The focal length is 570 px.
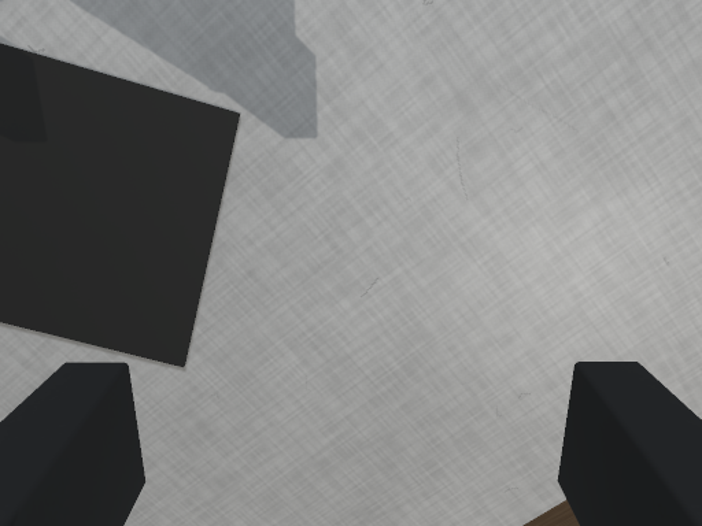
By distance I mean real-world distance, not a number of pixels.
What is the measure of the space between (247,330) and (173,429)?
2.09 inches

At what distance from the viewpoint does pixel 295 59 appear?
177mm

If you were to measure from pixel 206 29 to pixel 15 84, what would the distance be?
0.063 m

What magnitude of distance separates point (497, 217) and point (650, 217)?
0.053 metres

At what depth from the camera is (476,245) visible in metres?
0.198

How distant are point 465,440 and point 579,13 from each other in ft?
0.517

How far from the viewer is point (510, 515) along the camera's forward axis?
0.236m

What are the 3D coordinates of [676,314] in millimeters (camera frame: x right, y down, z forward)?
(119, 19, 206)

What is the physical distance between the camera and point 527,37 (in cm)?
17.5

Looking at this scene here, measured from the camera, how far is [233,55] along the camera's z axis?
0.177 m

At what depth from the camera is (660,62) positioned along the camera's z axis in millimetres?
178

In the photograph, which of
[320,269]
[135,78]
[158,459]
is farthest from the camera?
[158,459]

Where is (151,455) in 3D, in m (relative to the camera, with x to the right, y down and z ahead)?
(-0.080, 0.077, 0.226)

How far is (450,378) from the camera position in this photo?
0.215 metres

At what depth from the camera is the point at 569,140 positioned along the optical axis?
0.186 meters

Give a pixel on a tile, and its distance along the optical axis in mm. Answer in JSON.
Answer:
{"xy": [106, 206], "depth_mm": 190}

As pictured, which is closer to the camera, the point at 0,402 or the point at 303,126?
the point at 303,126
